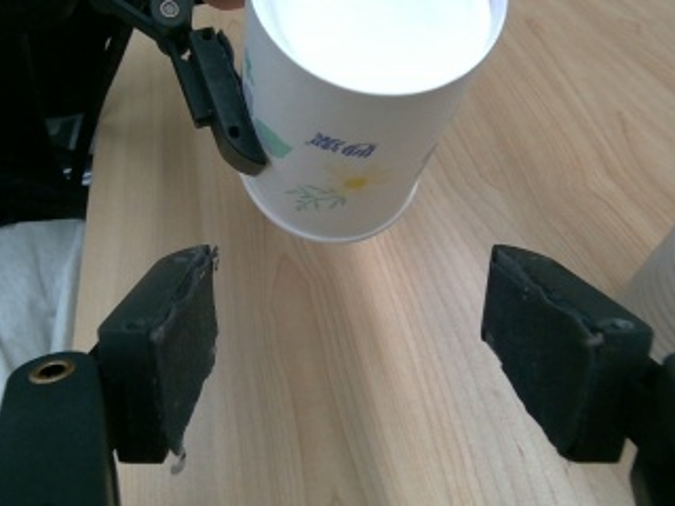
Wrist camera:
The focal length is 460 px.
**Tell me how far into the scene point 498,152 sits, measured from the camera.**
28.5 centimeters

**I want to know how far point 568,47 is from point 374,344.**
26.4 centimeters

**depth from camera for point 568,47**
33.3 centimeters

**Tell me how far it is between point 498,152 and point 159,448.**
26.6 centimeters

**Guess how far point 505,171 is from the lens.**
27.6 centimeters

